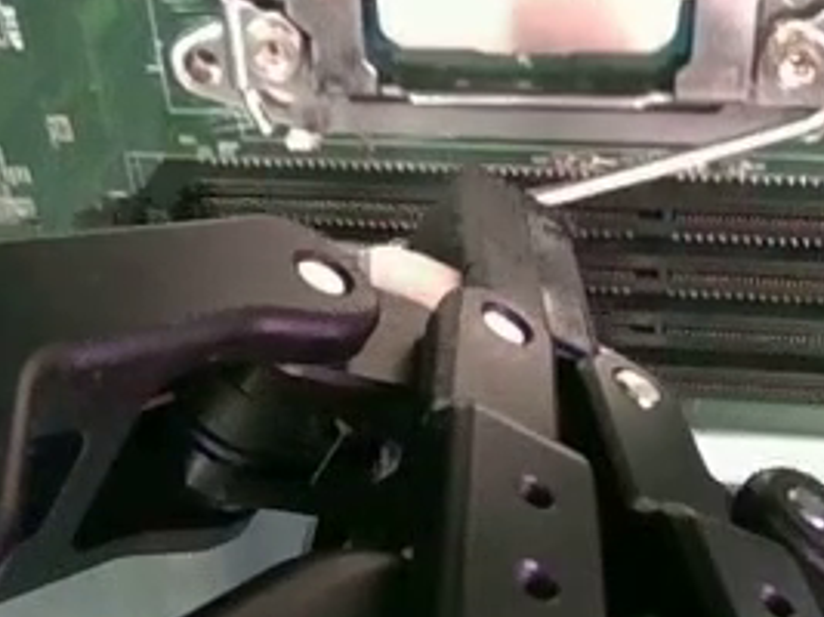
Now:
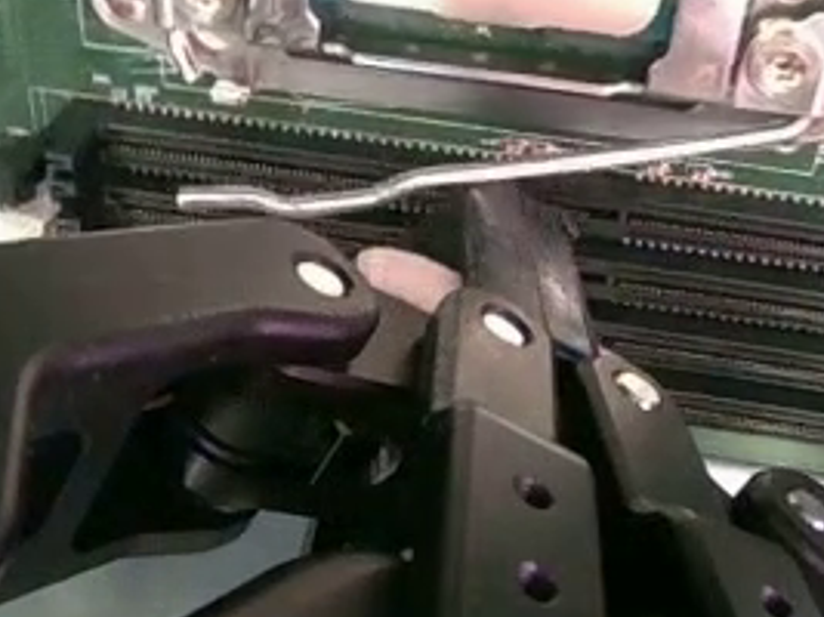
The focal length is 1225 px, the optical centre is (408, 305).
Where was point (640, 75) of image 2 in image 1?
[668, 85]
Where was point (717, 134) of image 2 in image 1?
[747, 131]
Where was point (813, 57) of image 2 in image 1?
[822, 52]
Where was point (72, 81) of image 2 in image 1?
[162, 144]
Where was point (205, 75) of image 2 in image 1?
[279, 126]
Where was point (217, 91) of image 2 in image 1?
[291, 139]
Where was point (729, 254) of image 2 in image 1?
[772, 239]
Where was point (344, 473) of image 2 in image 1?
on the gripper
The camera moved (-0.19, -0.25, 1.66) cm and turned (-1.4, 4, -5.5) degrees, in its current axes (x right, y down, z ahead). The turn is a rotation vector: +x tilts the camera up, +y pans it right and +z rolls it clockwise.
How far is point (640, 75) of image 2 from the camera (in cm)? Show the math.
Match in image 1: (668, 85)
Lens distortion: small
Without the rotation = (668, 85) rotated by (1.4, -4, 5.5) degrees = (602, 79)
Disparity in x = 602 - 640 = -38 px
Pixels from centre = 602 - 408 = 194 px
Depth = (focal length · move right - pixels from centre · move ahead) / disparity = (1225 · (-0.19) - 194 · 1.66) / (-38) = (-232.75 - 322.04) / (-38) = -554.79 / (-38) = 14.6 cm
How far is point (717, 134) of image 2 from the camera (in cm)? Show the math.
Match in image 1: (747, 131)
Lens distortion: small
Without the rotation = (747, 131) rotated by (1.4, -4, 5.5) degrees = (674, 132)
Disparity in x = 674 - 717 = -43 px
Pixels from centre = 674 - 408 = 266 px
Depth = (focal length · move right - pixels from centre · move ahead) / disparity = (1225 · (-0.19) - 266 · 1.66) / (-43) = (-232.75 - 441.56) / (-43) = -674.31 / (-43) = 15.7 cm
